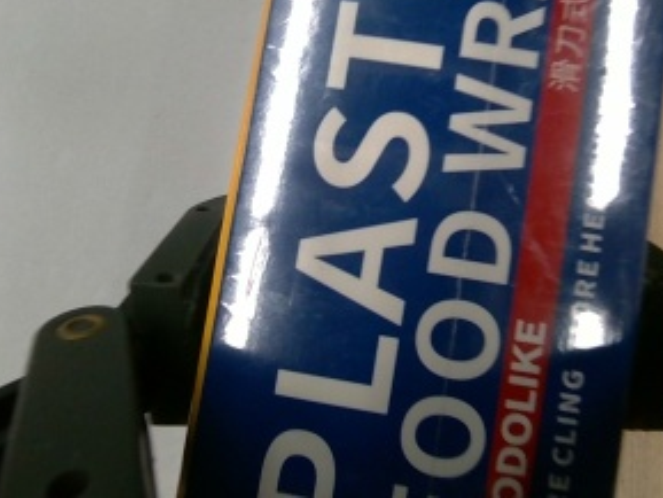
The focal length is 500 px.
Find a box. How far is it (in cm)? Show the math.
Location: (425, 301)
Opposite edges: (229, 200), (642, 246)
Span in the image = sqrt((642 - 229)^2 + (246 - 200)^2) = 416 px
Physical span ≈ 5.4 cm
Depth = focal length * physical span / span in the image = 500 * 5.4 / 416 = 6.5 cm
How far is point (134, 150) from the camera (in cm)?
15.9
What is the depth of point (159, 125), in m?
0.160
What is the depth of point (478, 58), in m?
0.066
